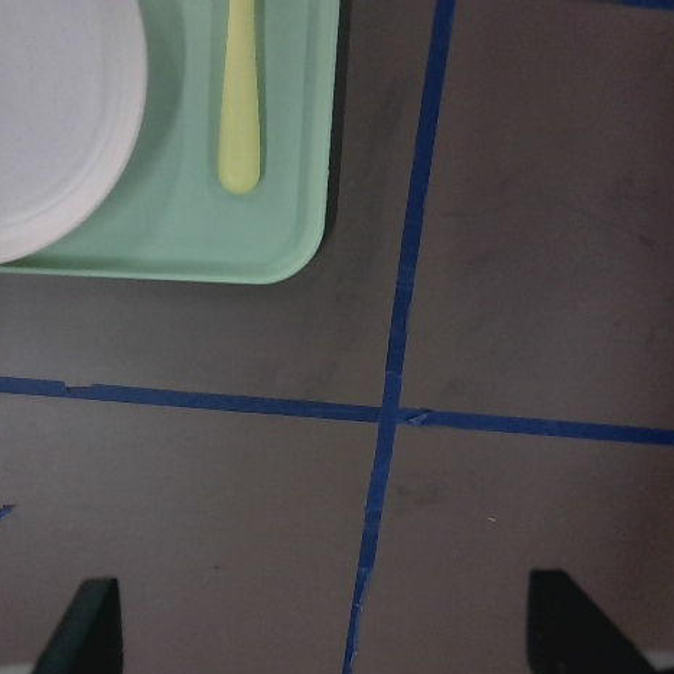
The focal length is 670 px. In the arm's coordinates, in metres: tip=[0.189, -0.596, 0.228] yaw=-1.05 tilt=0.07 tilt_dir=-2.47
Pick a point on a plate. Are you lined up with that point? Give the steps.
Plate: at (51, 132)
Going straight down, the gripper lands at: (289, 380)
Error right in the picture ~ -0.124 m
Error up in the picture ~ 0.140 m
Picture right, in the arm's axes = (cos(yaw), sin(yaw)) = (cos(-1.05), sin(-1.05)) = (0.498, -0.867)
Picture up, in the arm's axes = (-sin(yaw), cos(yaw)) = (0.867, 0.498)
Move = error right * picture right + error up * picture up = -0.124 * (0.498, -0.867) + 0.140 * (0.867, 0.498) = (0.060, 0.177) m
Goal = tip + move = (0.189, -0.596) + (0.060, 0.177) = (0.249, -0.419) m
Distance to move = sqrt(0.060**2 + 0.177**2) = 0.187 m
Lined up (within 0.02 m)? 0.187 >= 0.02, so no
